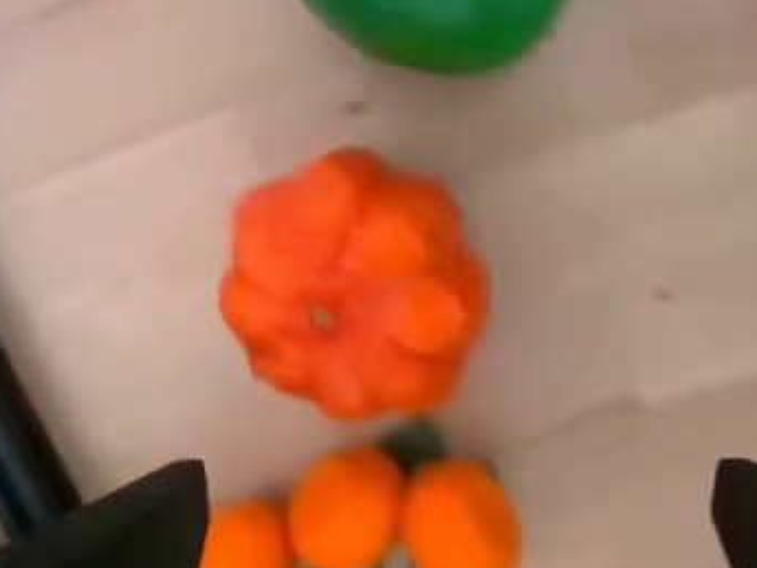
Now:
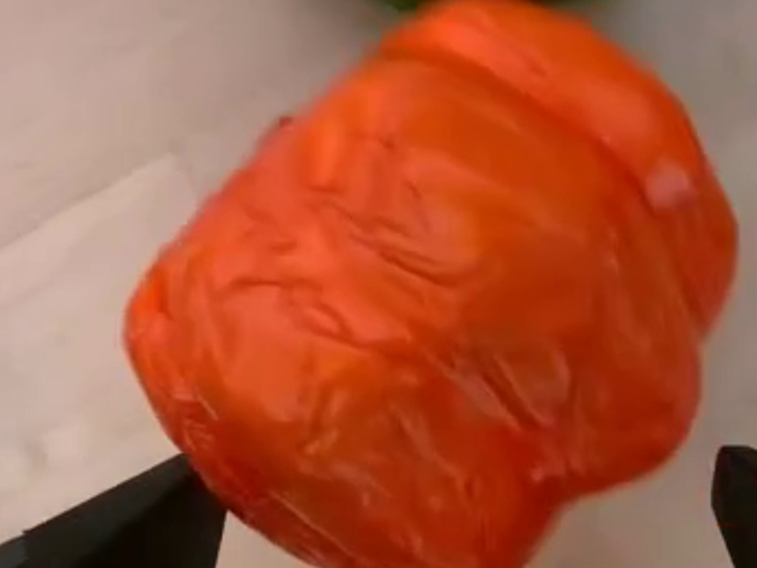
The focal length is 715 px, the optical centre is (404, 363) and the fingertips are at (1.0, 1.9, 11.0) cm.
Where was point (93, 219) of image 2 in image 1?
[182, 139]
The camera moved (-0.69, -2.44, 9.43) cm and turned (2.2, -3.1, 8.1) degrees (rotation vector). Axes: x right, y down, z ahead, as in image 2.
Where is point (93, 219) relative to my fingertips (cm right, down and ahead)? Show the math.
Same point in image 1: (182, 139)
Lens distortion: small
Without the rotation = (182, 139) rotated by (-2.2, 3.1, -8.1) degrees = (199, 202)
Disparity in x = 199 - 93 = 106 px
Pixels from centre = 199 - 404 = -205 px
Depth = (focal length * move right - pixels from centre * move ahead) / disparity = (715 * (-0.69) - (-205) * 9.43) / 106 = (-493.35 - (-1933.15)) / 106 = 1439.8 / 106 = 13.6 cm
Right of the camera = (x - centre x) * depth / focal length = (93 - 404) * 13.6 / 715 = -5.9 cm
Down from the camera = (y - centre y) * depth / focal length = (219 - 363) * 13.6 / 715 = -2.7 cm
From the fingertips = (right, down, depth) - fingertips = (-5.9, -2.7, 13.6) - (1.0, 1.9, 11.0) = (-6.9, -4.6, 2.6) cm
Between the fingers? no
